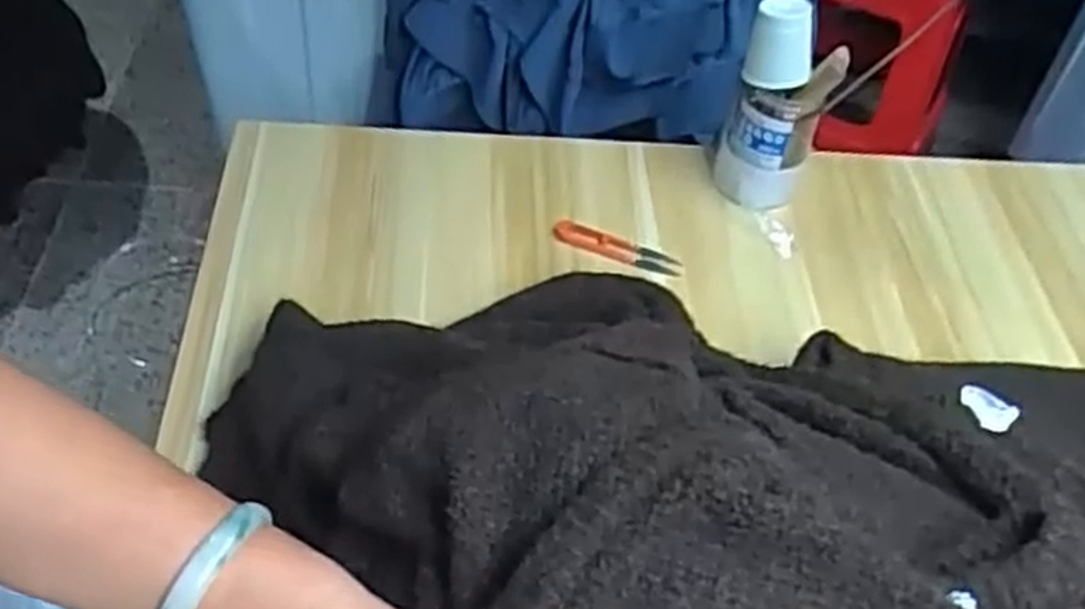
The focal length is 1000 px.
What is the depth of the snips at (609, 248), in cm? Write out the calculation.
Opposite edges: (552, 227), (681, 271)
Actual size ~ 12.5 cm
Size in the image = sqrt((681 - 552)**2 + (271 - 227)**2) = 136 px
Depth = focal length * actual size / size in the image = 1000 * 12.5 / 136 = 91.9 cm
